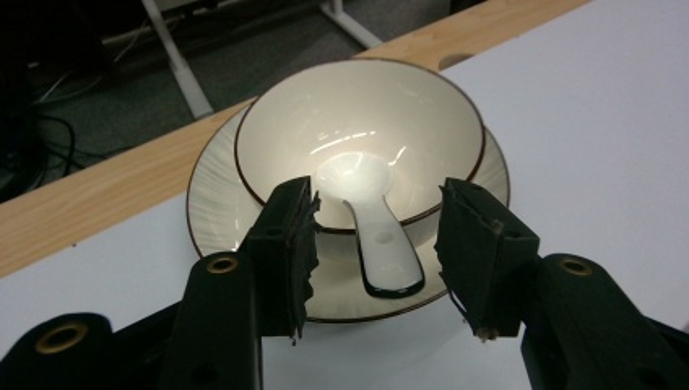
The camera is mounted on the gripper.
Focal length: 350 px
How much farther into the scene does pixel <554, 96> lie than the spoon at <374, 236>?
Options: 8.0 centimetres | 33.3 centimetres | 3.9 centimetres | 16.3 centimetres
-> 16.3 centimetres
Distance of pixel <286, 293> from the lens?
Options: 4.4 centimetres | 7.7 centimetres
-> 7.7 centimetres
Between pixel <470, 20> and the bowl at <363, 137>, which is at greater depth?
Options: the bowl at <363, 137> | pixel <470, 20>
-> pixel <470, 20>
